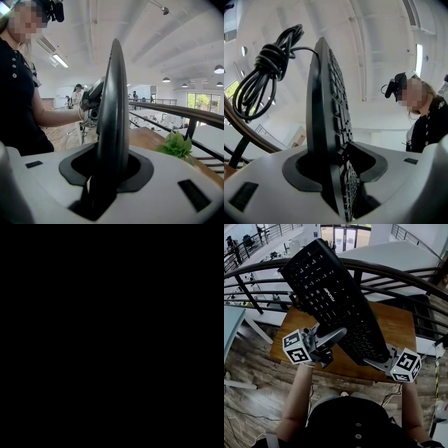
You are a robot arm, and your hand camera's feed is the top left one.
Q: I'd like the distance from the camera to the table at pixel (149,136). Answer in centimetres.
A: In camera coordinates, the table at pixel (149,136) has a depth of 58.6 centimetres.
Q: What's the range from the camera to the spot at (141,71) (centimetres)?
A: The spot at (141,71) has a depth from the camera of 393.3 centimetres.
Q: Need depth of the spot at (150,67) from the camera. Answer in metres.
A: The range from the camera to the spot at (150,67) is 3.783 metres.
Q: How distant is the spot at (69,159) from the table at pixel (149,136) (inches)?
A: Measured point to point, the table at pixel (149,136) and the spot at (69,159) are 27.4 inches apart.
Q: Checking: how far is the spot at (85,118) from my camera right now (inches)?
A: The camera sees the spot at (85,118) at a depth of 8.4 inches.
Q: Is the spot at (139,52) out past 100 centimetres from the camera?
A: Yes.
